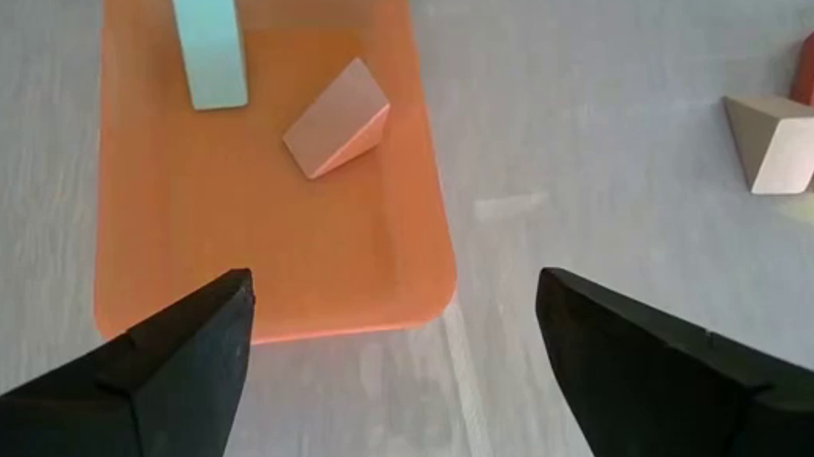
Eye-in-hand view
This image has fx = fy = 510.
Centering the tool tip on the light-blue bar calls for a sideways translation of 0.08 metres to the left.
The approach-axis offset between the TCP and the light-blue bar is 0.17 metres.
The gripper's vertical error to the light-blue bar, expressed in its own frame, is 0.04 metres up.
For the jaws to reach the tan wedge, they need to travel 0.01 metres to the left, 0.01 metres up and 0.15 metres forward.
